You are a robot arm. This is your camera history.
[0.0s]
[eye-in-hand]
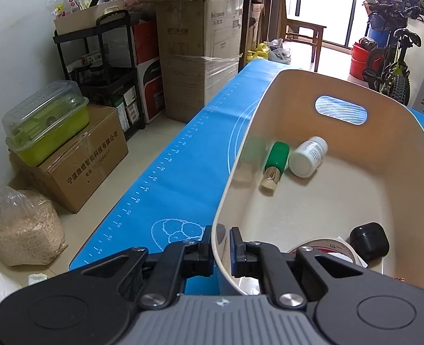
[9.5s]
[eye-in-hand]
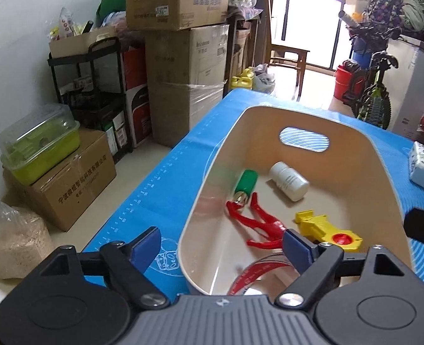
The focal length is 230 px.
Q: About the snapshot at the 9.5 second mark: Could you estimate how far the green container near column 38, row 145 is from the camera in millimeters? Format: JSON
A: {"answer_mm": 680}
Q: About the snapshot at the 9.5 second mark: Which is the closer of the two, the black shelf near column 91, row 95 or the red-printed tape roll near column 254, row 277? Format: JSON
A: {"answer": "red-printed tape roll"}
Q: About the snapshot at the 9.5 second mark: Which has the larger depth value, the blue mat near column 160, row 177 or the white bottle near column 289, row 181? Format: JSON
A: {"answer": "blue mat"}
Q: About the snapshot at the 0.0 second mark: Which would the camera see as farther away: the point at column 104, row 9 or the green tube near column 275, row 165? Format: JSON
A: {"answer": "point at column 104, row 9"}
